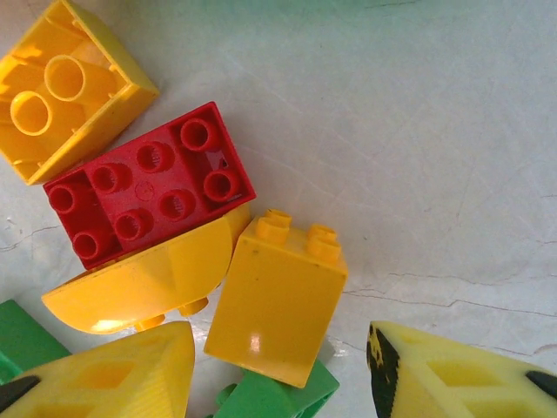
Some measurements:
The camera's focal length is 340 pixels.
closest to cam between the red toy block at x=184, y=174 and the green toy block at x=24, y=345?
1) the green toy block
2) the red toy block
2
